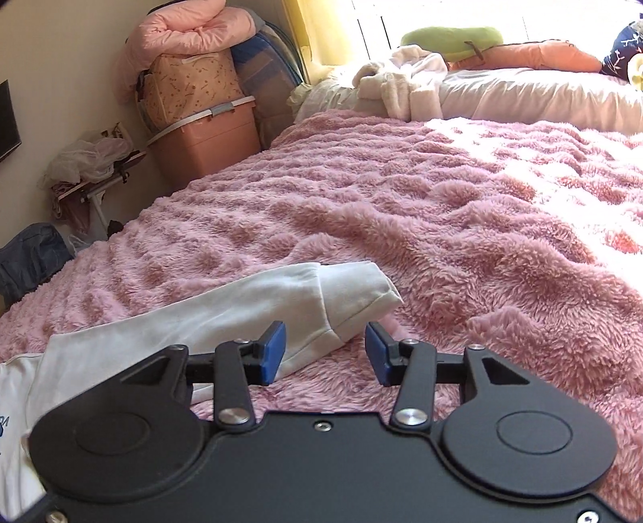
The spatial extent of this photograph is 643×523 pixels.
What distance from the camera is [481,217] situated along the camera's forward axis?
0.913ft

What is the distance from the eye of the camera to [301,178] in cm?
53.0

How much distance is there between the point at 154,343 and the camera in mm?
269

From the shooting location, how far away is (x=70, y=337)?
0.295m

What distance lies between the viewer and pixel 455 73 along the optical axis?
0.844m

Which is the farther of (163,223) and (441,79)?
(441,79)

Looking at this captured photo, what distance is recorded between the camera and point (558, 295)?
0.562 ft

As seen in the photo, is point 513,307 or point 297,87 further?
point 297,87

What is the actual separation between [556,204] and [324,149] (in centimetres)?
56.2

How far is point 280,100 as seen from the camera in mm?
1214

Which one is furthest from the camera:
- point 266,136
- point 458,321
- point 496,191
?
point 266,136

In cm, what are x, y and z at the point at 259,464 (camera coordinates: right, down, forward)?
(-1.1, 3.7, 4.4)

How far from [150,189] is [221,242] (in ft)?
4.637

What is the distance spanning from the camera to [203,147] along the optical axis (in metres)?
1.154

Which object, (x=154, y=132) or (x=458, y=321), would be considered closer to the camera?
(x=458, y=321)

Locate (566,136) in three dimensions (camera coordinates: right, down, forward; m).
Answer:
(0.480, -0.241, 0.405)

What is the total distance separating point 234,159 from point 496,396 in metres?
1.392

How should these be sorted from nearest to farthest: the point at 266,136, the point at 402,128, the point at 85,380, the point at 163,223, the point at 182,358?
the point at 182,358
the point at 85,380
the point at 163,223
the point at 402,128
the point at 266,136

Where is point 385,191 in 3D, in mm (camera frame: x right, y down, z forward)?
(88, -97, 412)

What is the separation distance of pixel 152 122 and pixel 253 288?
1.303m

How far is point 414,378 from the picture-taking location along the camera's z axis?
0.071 metres

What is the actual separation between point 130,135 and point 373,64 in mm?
1322

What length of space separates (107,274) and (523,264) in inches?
24.52
